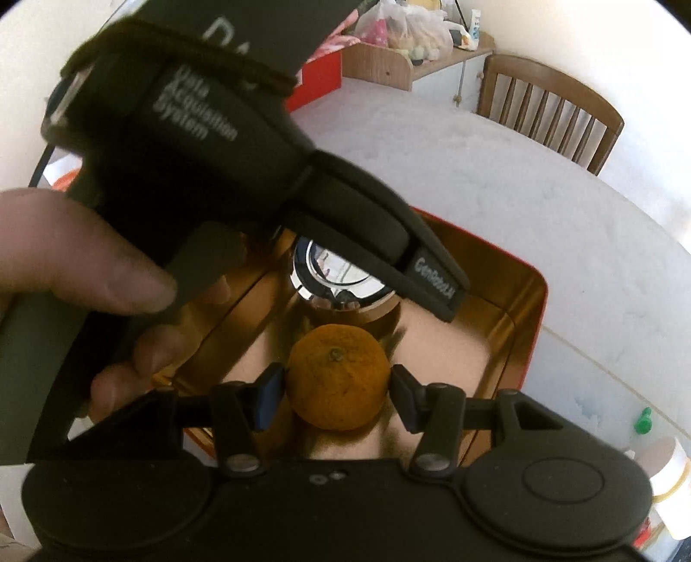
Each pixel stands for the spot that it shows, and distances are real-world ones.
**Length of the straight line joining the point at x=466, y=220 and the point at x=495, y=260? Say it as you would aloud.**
eleven centimetres

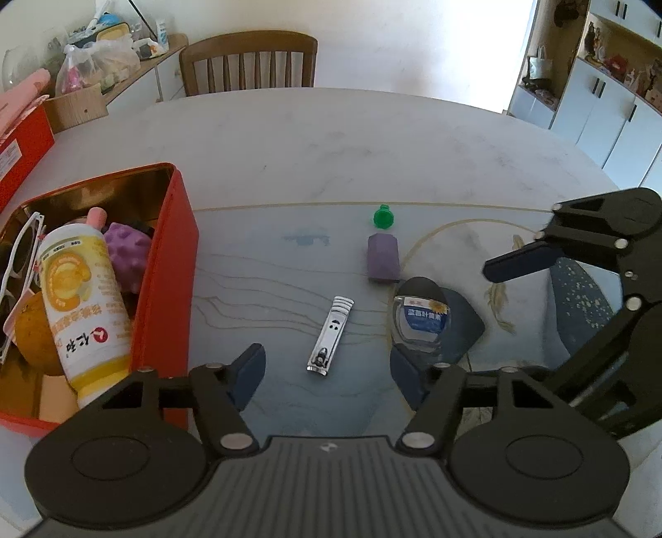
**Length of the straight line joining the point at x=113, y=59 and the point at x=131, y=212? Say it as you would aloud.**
fifty-six centimetres

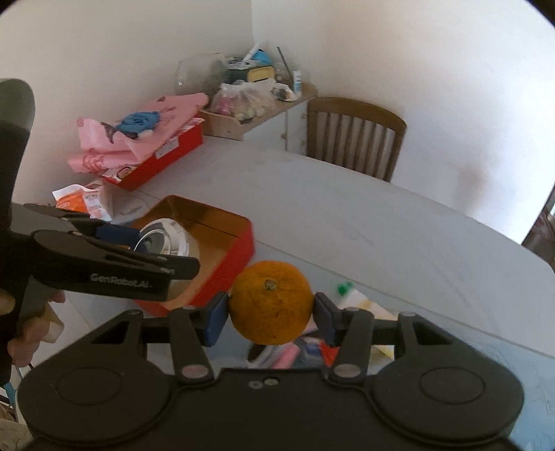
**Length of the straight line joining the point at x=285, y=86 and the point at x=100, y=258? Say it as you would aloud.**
one hundred four centimetres

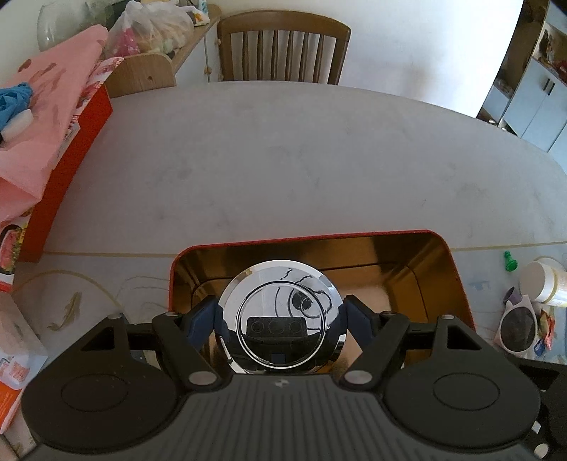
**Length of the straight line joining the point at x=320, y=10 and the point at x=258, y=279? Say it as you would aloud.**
one hundred three centimetres

